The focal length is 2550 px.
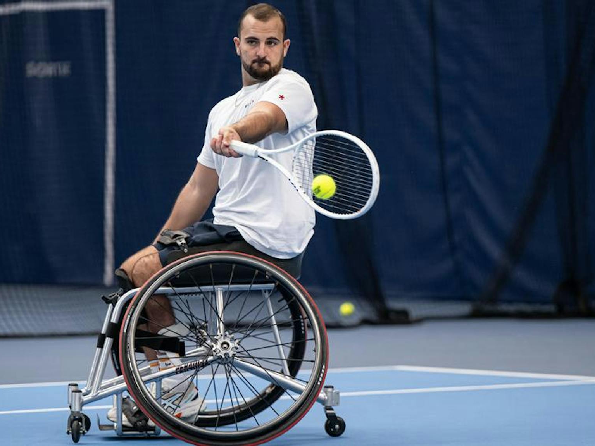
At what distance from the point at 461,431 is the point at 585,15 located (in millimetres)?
8251

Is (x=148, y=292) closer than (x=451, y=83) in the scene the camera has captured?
Yes

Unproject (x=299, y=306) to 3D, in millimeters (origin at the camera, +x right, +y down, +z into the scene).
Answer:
(6, 222, 6781)

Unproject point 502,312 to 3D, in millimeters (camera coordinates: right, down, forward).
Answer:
(1258, 551, 15660)

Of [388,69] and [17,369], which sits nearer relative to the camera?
[17,369]

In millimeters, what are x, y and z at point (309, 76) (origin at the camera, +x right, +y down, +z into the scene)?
(68, -833, 14484)

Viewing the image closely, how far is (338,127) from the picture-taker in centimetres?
1429

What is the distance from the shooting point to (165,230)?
7.08 m

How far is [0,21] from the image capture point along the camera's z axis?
19413mm

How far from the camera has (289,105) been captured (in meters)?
6.70

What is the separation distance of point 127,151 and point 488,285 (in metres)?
3.35

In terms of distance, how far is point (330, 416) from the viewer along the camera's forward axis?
7136mm

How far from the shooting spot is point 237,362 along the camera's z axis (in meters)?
6.60

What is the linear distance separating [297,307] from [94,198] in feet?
38.9

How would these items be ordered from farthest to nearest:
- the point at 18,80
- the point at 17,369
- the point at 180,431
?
the point at 18,80 > the point at 17,369 > the point at 180,431

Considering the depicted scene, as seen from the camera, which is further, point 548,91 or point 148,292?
point 548,91

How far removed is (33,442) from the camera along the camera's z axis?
276 inches

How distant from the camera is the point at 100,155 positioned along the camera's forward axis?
19.0 meters

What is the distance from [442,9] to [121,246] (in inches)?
129

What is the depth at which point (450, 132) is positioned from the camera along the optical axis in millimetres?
16934

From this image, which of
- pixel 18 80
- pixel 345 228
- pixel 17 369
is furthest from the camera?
pixel 18 80

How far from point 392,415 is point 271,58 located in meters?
1.58

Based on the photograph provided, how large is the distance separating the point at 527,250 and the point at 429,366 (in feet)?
17.6
